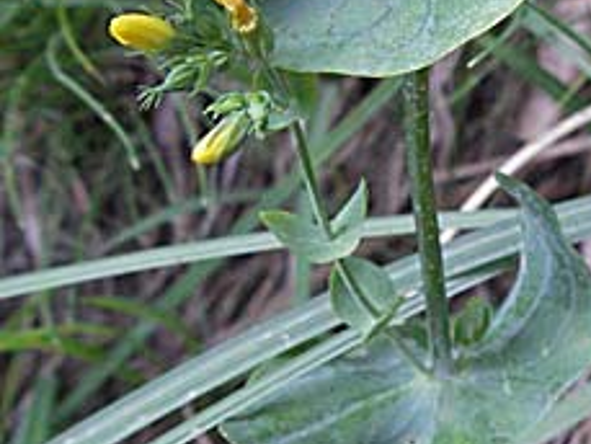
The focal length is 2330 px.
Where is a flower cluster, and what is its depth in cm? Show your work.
Pixel: (215, 63)
Endpoints: (125, 14), (285, 127)
Apparent size = sqrt((285 - 125)^2 + (127 - 14)^2) = 196 px
Real size: about 2.3 cm
Distance = focal length * real size / apparent size = 2330 * 2.3 / 196 = 27.3 cm
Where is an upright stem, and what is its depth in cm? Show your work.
Pixel: (427, 215)
Endpoints: (414, 73), (442, 373)
Apparent size = sqrt((442 - 414)^2 + (373 - 73)^2) = 301 px
Real size: about 3.8 cm
Distance = focal length * real size / apparent size = 2330 * 3.8 / 301 = 29.4 cm
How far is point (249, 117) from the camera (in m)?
0.278
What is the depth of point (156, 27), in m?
0.277
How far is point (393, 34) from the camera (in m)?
0.281
